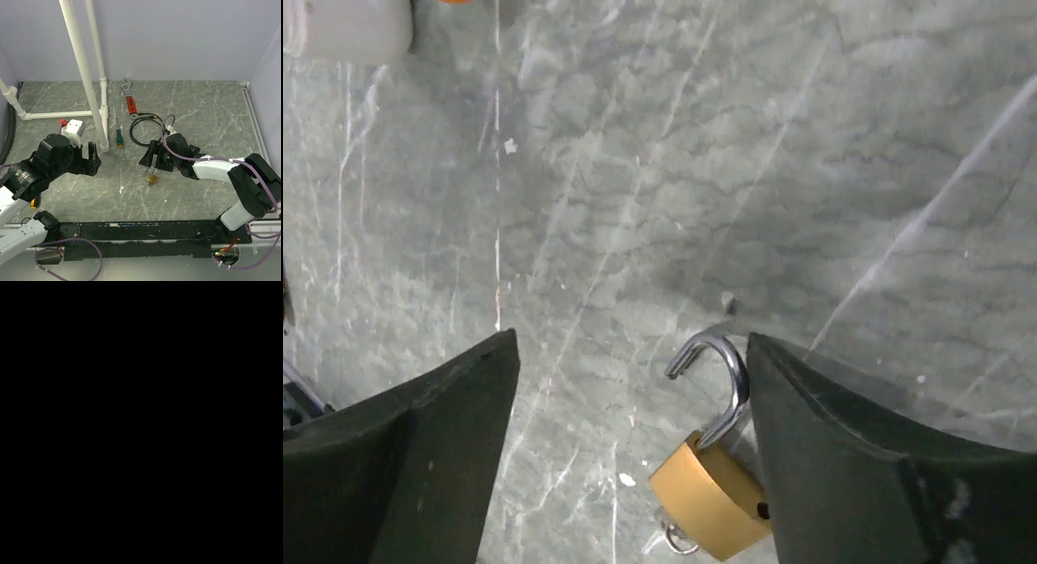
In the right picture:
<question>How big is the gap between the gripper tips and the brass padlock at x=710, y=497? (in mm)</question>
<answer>55 millimetres</answer>
